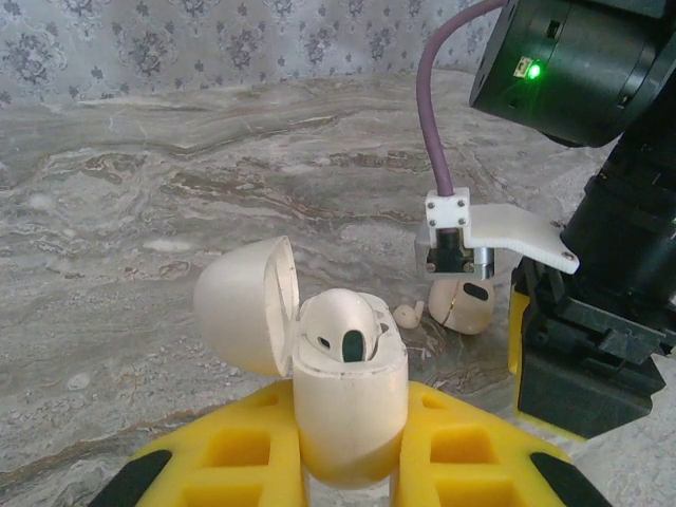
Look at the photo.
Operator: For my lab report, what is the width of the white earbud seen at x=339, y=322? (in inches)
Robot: approximately 0.6 inches
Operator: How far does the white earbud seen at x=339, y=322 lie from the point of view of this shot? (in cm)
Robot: approximately 6.9 centimetres
